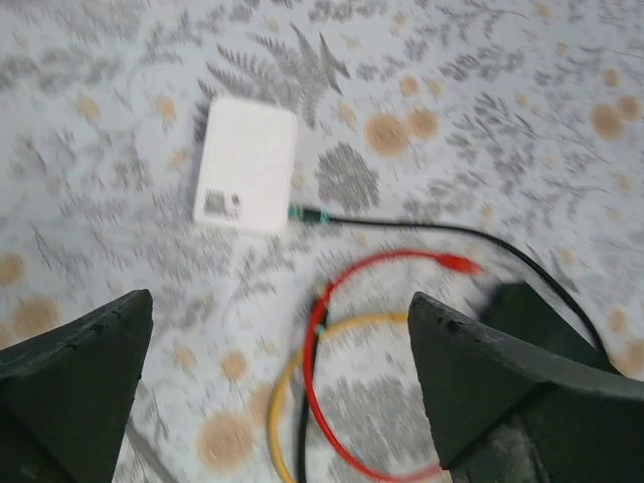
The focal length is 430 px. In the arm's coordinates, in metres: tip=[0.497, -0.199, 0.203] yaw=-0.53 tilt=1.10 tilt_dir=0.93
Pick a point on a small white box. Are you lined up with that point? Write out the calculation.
Small white box: pixel (250, 143)
Going straight down, the gripper lands at: (222, 321)
Gap right in the image ≈ 0.013 m
Gap up in the image ≈ 0.135 m
Image right, in the arm's axes = (cos(yaw), sin(yaw)) = (cos(-0.53), sin(-0.53)) = (0.863, -0.506)
Image up, in the arm's axes = (-sin(yaw), cos(yaw)) = (0.506, 0.863)
Move = gap right × image right + gap up × image up = 0.013 × (0.863, -0.506) + 0.135 × (0.506, 0.863) = (0.080, 0.110) m
Goal = tip + move = (0.497, -0.199) + (0.080, 0.110) = (0.577, -0.089) m
Length of the move = √(0.080² + 0.110²) = 0.136 m
Lined up (within 0.02 m)? 0.136 ≥ 0.02, so no
